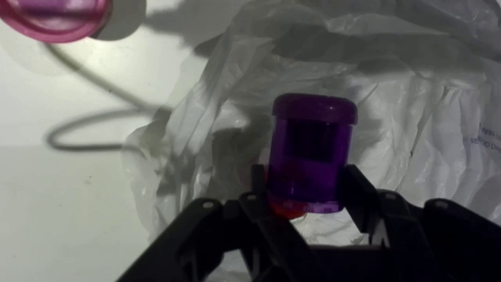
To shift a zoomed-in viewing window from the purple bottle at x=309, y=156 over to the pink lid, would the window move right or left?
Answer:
Left.
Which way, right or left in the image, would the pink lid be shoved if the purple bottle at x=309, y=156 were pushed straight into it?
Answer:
Left.
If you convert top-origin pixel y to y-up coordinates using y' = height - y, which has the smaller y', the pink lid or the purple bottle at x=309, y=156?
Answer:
The purple bottle.
